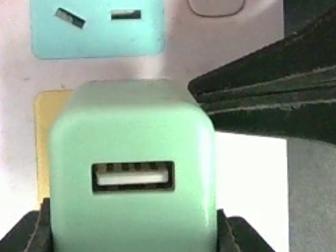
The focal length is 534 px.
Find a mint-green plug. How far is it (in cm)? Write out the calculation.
Position in the image: (132, 204)
Endpoints: (50, 220), (216, 217)
Apparent span = sqrt((216 - 50)^2 + (220 - 217)^2) = 166 px
True span ≈ 2.5 cm
Depth = focal length * true span / apparent span = 534 * 2.5 / 166 = 8.0 cm
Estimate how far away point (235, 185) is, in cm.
14.0
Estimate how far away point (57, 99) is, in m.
0.134
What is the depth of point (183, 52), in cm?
13.7
